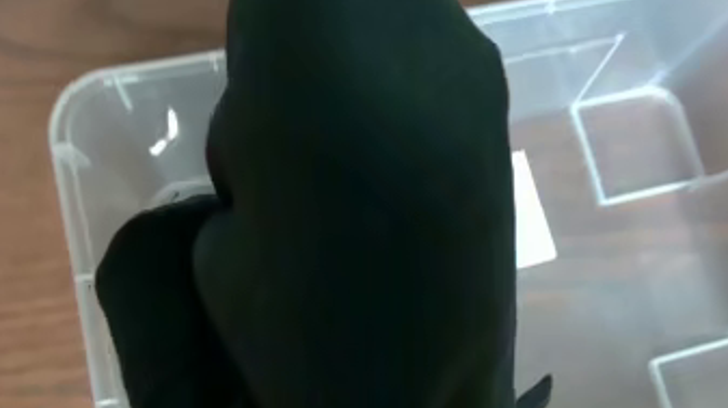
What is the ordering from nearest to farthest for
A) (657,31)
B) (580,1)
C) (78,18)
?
(580,1) < (657,31) < (78,18)

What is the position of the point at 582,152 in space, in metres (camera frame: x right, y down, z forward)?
(0.141, -0.033, 0.459)

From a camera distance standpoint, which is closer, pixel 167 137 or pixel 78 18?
pixel 167 137

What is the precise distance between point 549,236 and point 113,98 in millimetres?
272

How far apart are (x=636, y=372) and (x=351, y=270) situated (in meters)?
0.402

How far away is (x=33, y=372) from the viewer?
39.4 centimetres

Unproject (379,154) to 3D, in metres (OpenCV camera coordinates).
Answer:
(0.002, -0.006, 0.081)

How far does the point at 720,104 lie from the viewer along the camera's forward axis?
1.440ft

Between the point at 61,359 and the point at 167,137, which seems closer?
the point at 167,137

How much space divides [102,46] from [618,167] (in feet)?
1.122

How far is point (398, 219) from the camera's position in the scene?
0.080 meters

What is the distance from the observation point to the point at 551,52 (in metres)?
0.381

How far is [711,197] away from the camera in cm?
45.1

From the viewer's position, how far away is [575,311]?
43.3 centimetres

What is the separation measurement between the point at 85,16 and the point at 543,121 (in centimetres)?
30.3

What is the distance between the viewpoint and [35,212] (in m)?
0.417

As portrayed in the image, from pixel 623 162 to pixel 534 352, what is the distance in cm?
14.0

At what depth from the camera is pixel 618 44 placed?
1.306ft

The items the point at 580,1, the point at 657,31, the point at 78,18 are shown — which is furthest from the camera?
the point at 78,18

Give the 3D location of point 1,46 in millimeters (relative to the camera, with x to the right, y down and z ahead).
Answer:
(-229, -99, 439)

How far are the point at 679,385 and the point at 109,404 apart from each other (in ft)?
1.104

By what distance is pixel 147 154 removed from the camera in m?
0.368
